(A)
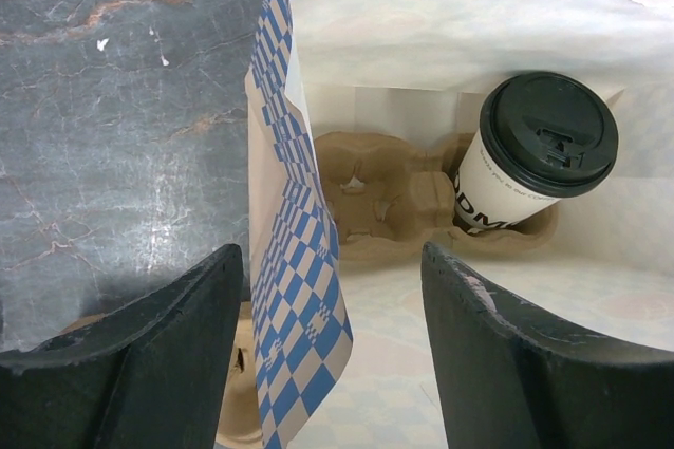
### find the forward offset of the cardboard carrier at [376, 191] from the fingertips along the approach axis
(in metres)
About 0.176 m

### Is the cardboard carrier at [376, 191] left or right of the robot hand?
Right

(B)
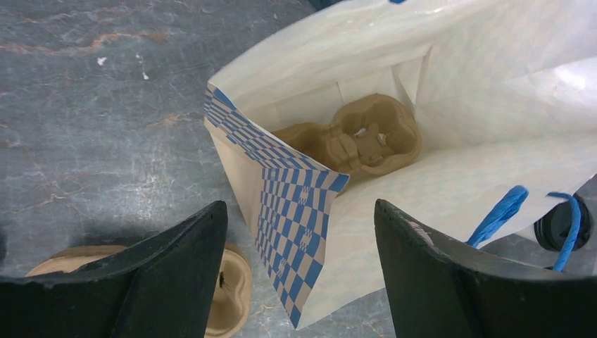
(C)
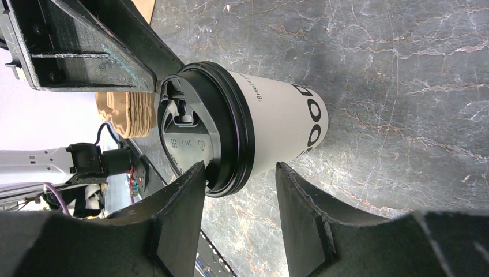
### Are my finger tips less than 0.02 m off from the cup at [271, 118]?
No

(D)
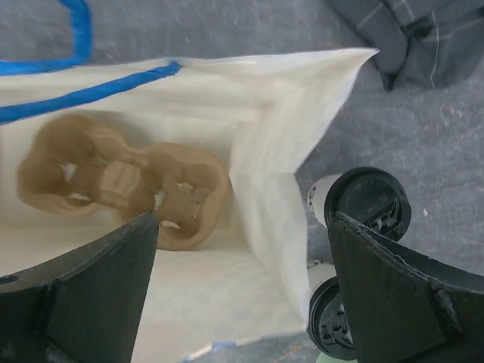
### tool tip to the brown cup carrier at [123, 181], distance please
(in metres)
About 0.248 m

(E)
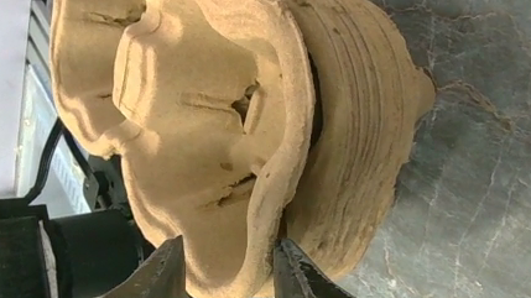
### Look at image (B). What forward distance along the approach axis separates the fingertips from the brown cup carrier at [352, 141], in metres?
About 0.192 m

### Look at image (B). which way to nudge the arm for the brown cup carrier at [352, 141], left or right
Right

